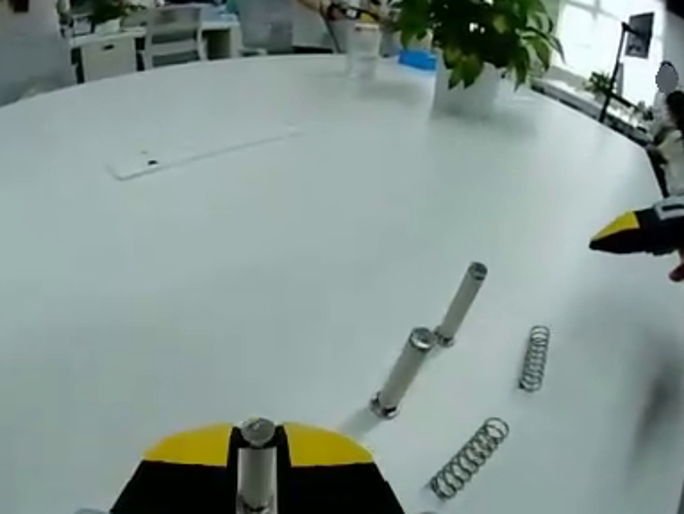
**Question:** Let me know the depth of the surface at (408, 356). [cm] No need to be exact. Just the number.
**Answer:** 16

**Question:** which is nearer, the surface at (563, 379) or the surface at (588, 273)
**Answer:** surface at (563, 379)

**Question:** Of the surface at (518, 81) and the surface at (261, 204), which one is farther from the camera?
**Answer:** surface at (518, 81)

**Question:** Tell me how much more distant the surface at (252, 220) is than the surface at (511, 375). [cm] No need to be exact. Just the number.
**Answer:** 9

